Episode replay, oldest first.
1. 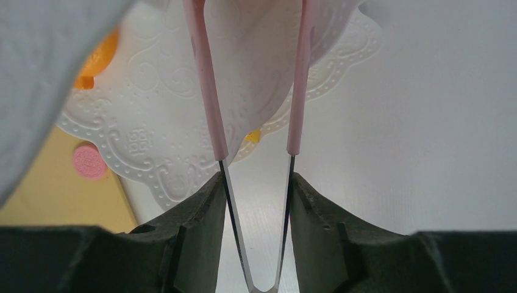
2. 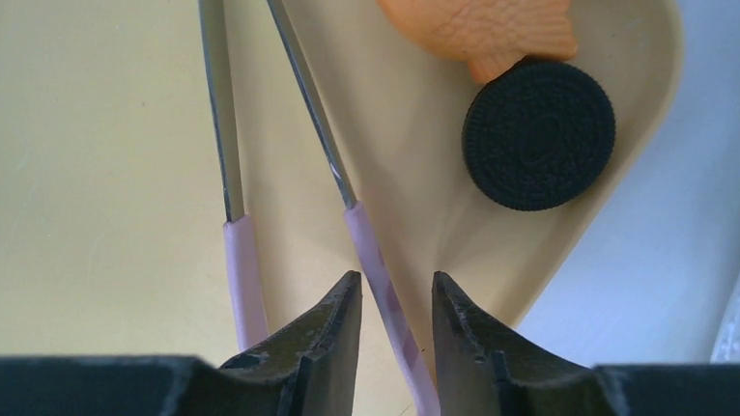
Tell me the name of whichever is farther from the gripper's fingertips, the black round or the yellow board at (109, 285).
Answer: the yellow board
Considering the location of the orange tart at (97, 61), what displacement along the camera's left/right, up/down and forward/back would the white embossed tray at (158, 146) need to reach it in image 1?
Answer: left by 0.027 meters, then up by 0.050 meters, then back by 0.023 meters
